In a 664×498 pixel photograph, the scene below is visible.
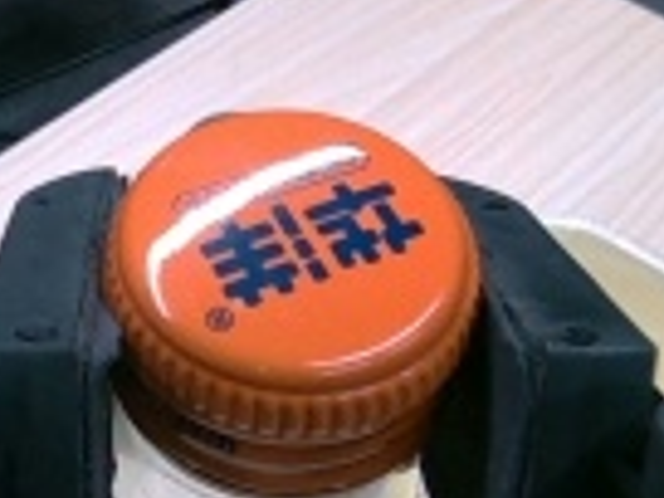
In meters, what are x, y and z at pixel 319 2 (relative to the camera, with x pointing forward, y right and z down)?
(0.658, -0.009, -0.153)

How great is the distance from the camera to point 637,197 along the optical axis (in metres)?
0.564

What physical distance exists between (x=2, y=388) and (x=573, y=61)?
587 millimetres

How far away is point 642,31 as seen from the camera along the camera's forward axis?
64.3cm

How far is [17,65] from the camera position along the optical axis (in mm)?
1535

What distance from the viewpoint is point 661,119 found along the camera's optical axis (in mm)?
599

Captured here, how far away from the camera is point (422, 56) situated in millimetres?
627

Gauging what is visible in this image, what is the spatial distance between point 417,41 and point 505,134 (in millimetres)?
87

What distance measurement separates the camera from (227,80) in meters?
0.612

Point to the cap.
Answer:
[295,270]

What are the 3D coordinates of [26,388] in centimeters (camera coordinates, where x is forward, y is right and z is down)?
(7.4, -2.2, 1.0)

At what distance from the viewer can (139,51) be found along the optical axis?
1556mm

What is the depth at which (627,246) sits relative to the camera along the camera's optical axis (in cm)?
35.4
